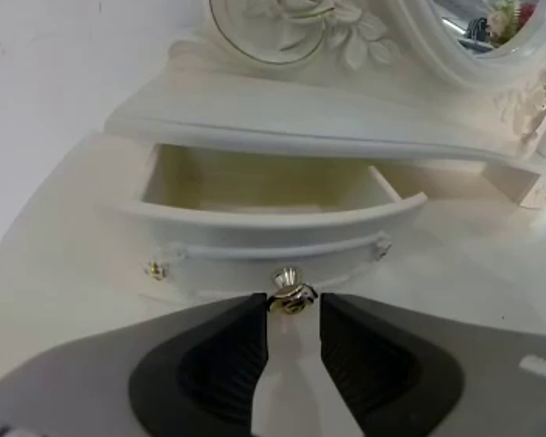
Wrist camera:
- Report the depth value at the spot at pixel x=300, y=86. Measure in inches. No need to be exact.
= 8
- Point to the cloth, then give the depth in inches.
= No cloth visible.
- What is the true 3D distance from the spot at pixel x=346, y=11 to the spot at pixel x=138, y=8 in inches? No need to be exact.
= 8
- Is a raised shelf visible?
= Yes.
